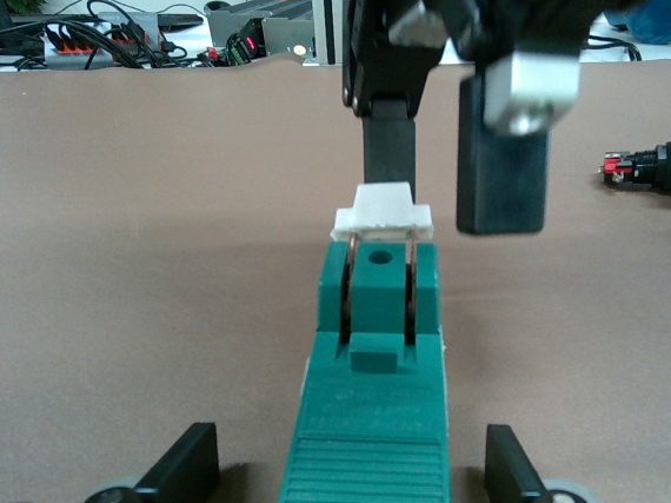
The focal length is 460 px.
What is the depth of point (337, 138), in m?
0.40
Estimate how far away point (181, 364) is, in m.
0.19
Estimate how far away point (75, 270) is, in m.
0.24
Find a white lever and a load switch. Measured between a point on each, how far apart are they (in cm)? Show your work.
White lever: at (383, 214), depth ≈ 18.4 cm
Load switch: at (367, 439), depth ≈ 12.4 cm
Difference across the image ≈ 7.0 cm
Depth difference = 18.4 - 12.4 = 6.0 cm
Straight-line distance = √(difference across the image² + depth difference²) = √(7.0² + 6.0²) = 9.2 cm
